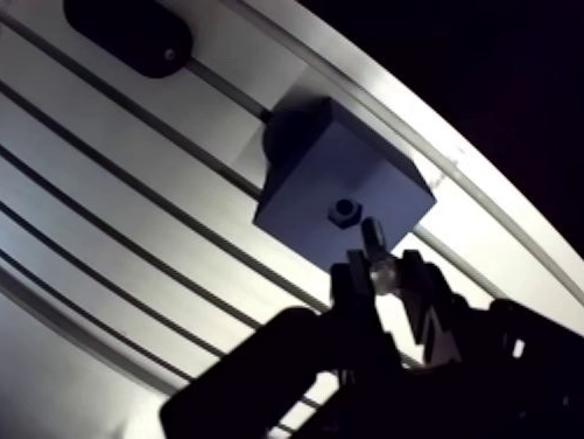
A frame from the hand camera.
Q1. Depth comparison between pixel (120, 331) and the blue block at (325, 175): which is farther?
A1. pixel (120, 331)

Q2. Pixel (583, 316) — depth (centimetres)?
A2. 35 cm

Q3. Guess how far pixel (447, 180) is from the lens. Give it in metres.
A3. 0.31 m

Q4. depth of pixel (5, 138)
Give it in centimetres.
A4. 31 cm

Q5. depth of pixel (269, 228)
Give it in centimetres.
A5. 25 cm

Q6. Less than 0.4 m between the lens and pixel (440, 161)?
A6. yes

